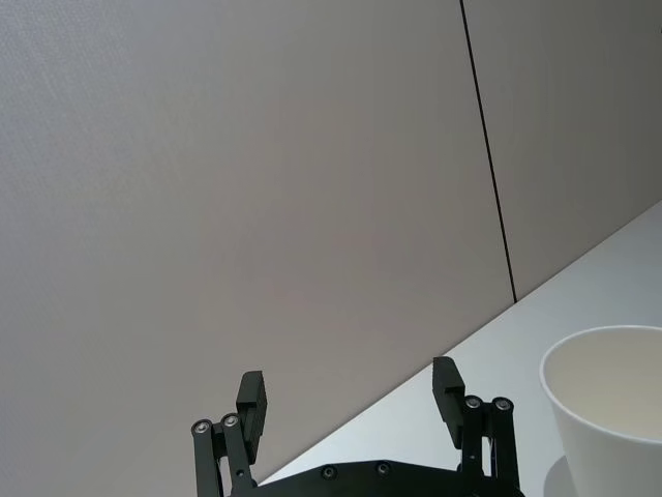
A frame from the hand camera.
**Say whether the point at (x=469, y=445) sits closer to the lens than the point at (x=558, y=207) does. (yes/no)**
Yes

**What's the range from the camera to the point at (x=480, y=289)? (Unit: m) Round it. Digits only.**
0.48

**At what distance from the camera does the point at (x=74, y=271) appear? (Unit: m) Round it. Digits only.**
0.28

**Does the point at (x=344, y=304) lie beyond 0.83 m of the camera? (yes/no)**
No

